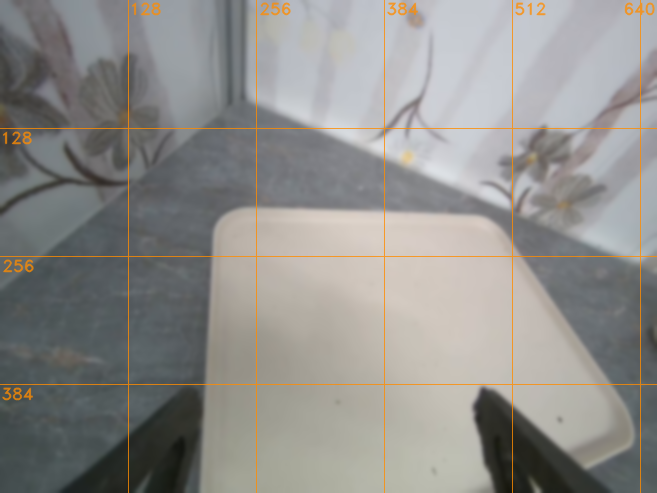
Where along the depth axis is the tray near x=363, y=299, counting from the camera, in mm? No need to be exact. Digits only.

277

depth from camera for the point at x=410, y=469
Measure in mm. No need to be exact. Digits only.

200

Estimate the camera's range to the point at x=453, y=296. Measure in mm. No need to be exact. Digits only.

306

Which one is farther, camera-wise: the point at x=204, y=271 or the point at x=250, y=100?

point at x=250, y=100

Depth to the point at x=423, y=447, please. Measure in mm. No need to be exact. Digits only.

210

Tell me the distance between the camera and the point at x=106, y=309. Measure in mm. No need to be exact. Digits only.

220

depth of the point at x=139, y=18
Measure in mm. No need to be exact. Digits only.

286

